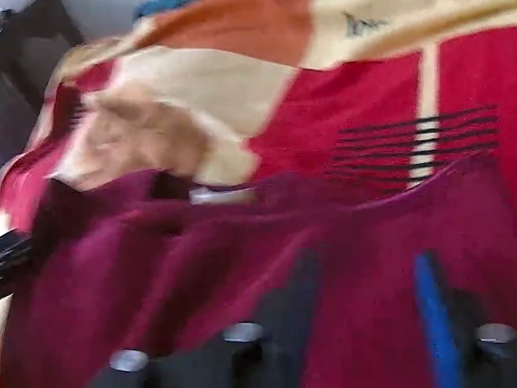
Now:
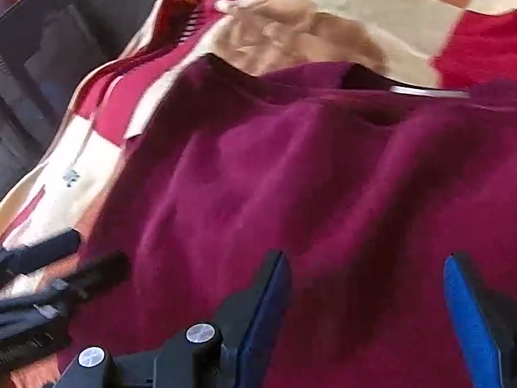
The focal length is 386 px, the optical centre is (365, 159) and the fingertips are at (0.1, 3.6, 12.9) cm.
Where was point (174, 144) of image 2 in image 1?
[41, 262]
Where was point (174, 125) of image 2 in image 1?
[38, 245]
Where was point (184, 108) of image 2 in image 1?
[43, 228]
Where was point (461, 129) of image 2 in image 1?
[216, 247]
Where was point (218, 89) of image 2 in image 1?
[63, 209]
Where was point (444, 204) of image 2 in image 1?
[205, 320]
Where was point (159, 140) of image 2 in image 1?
[30, 257]
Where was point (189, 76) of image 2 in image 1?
[44, 196]
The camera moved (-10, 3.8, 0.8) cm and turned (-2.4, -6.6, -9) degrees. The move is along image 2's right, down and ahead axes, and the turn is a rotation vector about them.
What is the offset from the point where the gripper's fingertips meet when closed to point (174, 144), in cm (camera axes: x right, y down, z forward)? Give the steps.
Match in image 1: (41, 262)
Lens distortion: too large to triangulate
Estimated depth ≈ 22.2 cm
Right of the camera ≈ -12.1 cm
Down from the camera ≈ -0.9 cm
Offset = (right, down, depth) - fingertips = (-12.1, -0.9, 22.2) - (0.1, 3.6, 12.9) = (-12.2, -4.5, 9.3) cm
Between the fingers? no
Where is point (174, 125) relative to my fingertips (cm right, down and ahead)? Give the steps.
Match in image 1: (38, 245)
Lens distortion: too large to triangulate
Estimated depth ≈ 22.5 cm
Right of the camera ≈ -12.3 cm
Down from the camera ≈ -2.2 cm
Offset = (right, down, depth) - fingertips = (-12.3, -2.2, 22.5) - (0.1, 3.6, 12.9) = (-12.4, -5.8, 9.6) cm
Between the fingers? no
